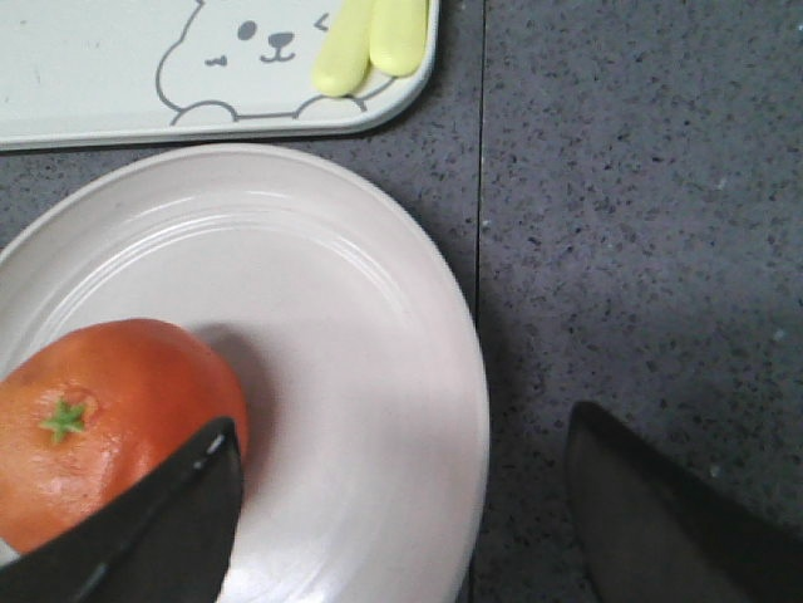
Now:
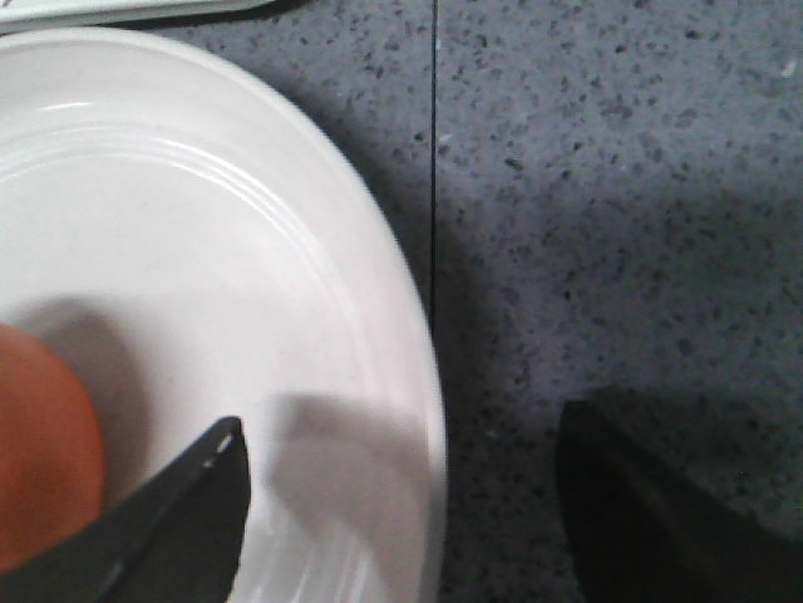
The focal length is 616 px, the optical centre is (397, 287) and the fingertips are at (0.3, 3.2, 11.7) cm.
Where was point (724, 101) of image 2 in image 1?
[678, 203]
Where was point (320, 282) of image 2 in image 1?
[400, 316]
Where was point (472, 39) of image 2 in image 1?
[506, 157]
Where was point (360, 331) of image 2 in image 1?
[428, 349]
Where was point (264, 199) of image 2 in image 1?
[361, 259]
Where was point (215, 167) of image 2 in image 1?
[327, 237]
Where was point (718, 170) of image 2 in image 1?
[673, 250]
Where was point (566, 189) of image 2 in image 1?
[570, 258]
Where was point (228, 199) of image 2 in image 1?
[335, 258]
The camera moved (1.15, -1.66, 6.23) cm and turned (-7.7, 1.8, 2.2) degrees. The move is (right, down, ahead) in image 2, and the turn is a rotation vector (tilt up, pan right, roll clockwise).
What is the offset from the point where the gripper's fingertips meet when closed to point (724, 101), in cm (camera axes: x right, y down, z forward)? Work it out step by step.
In image 1: (678, 203)
Lens distortion: small
With the camera's turn undone = (678, 203) rotated by (7.7, -1.8, -2.2) degrees = (658, 108)
Shift in x = 658 - 724 = -66 px
Pixels from centre = 658 - 397 = 261 px
Depth = (focal length * move right - pixels from centre * move ahead) / shift = (616 * 1.15 - 261 * 6.23) / (-66) = (708.4 - 1626.03) / (-66) = -917.63 / (-66) = 13.9 cm
Right of the camera = (x - centre x) * depth / focal length = (724 - 397) * 13.9 / 616 = 7.4 cm
Down from the camera = (y - centre y) * depth / focal length = (101 - 287) * 13.9 / 616 = -4.2 cm
Offset = (right, down, depth) - fingertips = (7.4, -4.2, 13.9) - (0.3, 3.2, 11.7) = (7.1, -7.4, 2.2) cm
Would the fingertips close on that exact spot? no
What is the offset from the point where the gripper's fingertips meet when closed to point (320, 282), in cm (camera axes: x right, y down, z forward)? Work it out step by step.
In image 1: (400, 316)
Lens distortion: small
With the camera's turn undone = (400, 316) rotated by (7.7, -1.8, -2.2) degrees = (380, 233)
Shift in x = 380 - 320 = 60 px
Pixels from centre = 380 - 397 = -17 px
Depth = (focal length * move right - pixels from centre * move ahead) / shift = (616 * 1.15 - (-17) * 6.23) / 60 = (708.4 - (-105.91)) / 60 = 814.31 / 60 = 13.6 cm
Right of the camera = (x - centre x) * depth / focal length = (320 - 397) * 13.6 / 616 = -1.7 cm
Down from the camera = (y - centre y) * depth / focal length = (282 - 287) * 13.6 / 616 = -0.1 cm
Offset = (right, down, depth) - fingertips = (-1.7, -0.1, 13.6) - (0.3, 3.2, 11.7) = (-2.0, -3.3, 1.9) cm
Would the fingertips close on that exact spot? no
